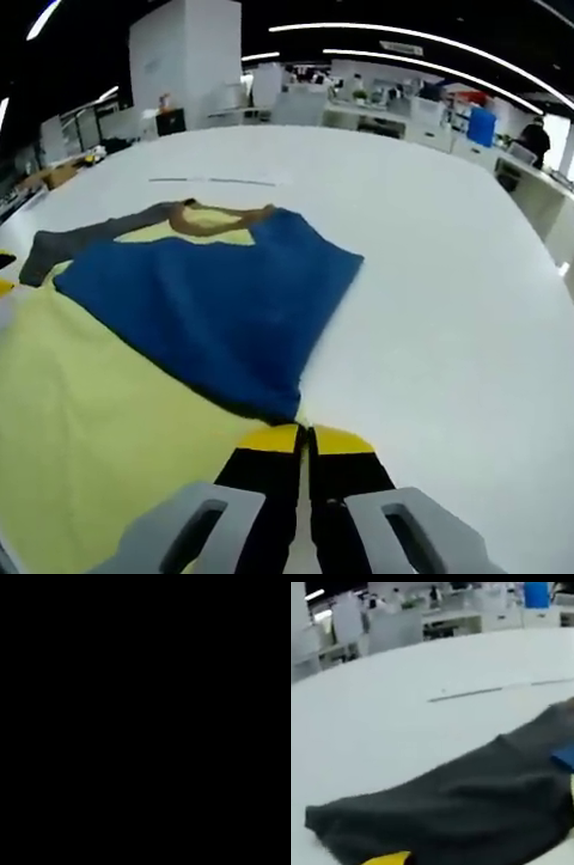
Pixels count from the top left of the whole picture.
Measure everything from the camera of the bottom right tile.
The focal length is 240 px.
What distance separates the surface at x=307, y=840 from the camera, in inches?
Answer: Around 7.8 inches.
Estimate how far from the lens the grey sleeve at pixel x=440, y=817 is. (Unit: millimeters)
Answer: 179 millimeters.
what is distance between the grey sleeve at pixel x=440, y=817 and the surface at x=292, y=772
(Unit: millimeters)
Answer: Straight line: 262 millimeters.
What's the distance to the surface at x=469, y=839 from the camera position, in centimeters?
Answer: Close to 15.9 centimeters.
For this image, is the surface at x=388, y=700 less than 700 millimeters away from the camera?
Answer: yep
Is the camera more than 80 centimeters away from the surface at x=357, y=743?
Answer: nope
